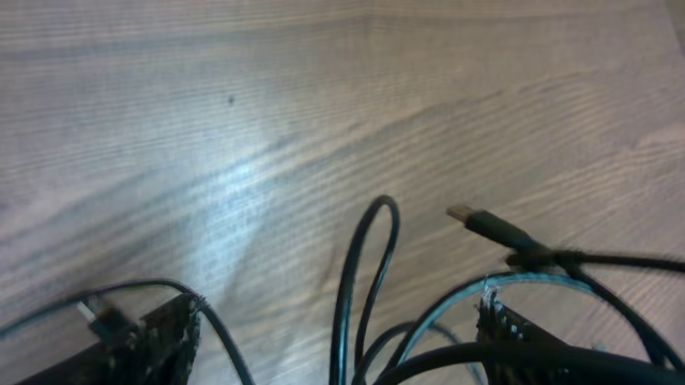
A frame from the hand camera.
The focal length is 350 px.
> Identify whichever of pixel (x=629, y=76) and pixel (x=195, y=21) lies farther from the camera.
Pixel (x=629, y=76)
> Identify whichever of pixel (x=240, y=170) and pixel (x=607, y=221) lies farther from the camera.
Pixel (x=607, y=221)
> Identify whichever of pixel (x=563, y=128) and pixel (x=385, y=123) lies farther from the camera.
Pixel (x=563, y=128)
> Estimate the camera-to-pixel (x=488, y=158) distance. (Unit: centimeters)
37.6 cm
